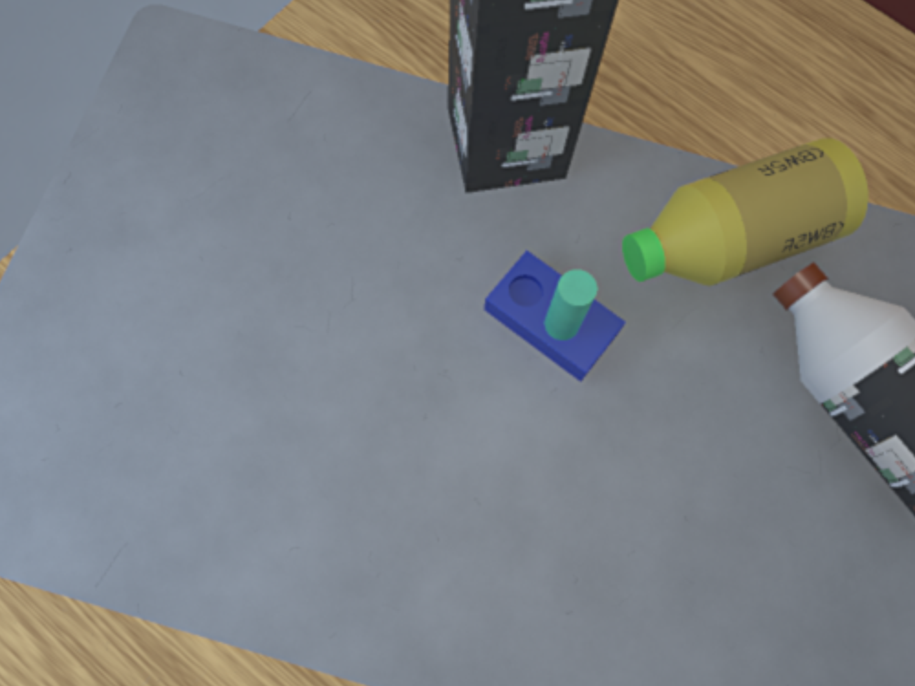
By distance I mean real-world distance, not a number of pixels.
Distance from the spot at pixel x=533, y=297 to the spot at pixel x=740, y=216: 0.129 metres
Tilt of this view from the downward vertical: 20°
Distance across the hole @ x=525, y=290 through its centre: 0.021 metres
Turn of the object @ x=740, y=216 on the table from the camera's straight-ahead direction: 65°
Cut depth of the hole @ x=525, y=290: 0.006 metres
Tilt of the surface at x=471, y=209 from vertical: 90°
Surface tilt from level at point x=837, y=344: 52°
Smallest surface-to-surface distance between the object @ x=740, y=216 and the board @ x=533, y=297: 0.025 metres
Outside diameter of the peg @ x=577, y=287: 0.021 metres
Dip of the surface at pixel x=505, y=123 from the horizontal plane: 90°
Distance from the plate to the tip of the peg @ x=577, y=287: 0.054 metres
